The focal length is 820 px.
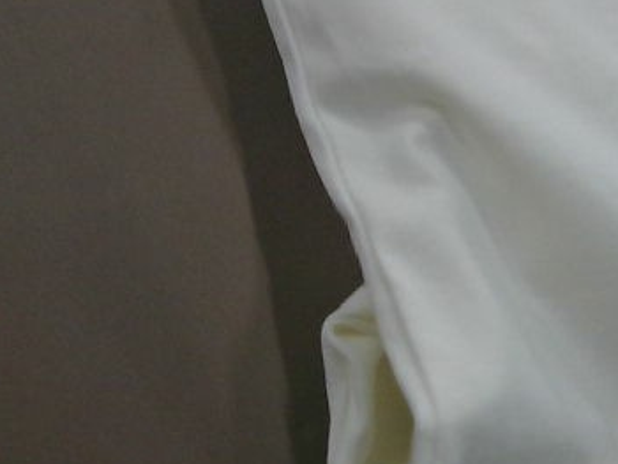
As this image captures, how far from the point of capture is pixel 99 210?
193 millimetres

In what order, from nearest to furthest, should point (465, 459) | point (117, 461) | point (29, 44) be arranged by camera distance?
point (465, 459)
point (117, 461)
point (29, 44)

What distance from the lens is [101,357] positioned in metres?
0.184

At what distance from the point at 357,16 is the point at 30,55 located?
0.079 metres

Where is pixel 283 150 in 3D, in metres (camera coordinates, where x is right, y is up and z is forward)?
(-0.006, 0.020, 0.199)

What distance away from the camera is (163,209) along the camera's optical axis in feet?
0.633

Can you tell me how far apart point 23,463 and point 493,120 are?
127 millimetres

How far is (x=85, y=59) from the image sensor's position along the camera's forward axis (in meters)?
0.201

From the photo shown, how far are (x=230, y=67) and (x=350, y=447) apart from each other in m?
0.096

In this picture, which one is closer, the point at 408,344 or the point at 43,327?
the point at 408,344

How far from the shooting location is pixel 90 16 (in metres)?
0.204

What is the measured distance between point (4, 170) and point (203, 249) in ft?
0.161

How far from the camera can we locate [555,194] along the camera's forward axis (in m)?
0.189

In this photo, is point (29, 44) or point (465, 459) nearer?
point (465, 459)

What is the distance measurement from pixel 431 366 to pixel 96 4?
0.121 metres

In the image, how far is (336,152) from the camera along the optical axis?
189 mm

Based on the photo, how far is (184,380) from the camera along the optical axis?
0.184 m

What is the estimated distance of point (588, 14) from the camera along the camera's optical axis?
0.210m

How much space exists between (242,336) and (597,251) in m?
0.084

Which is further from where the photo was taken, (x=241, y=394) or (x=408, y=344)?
(x=241, y=394)

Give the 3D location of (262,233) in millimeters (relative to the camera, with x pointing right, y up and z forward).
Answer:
(-11, 0, 193)

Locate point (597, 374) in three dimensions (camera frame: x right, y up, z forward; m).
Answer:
(0.065, -0.032, 0.183)

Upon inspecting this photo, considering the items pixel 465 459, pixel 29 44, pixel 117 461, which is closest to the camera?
pixel 465 459
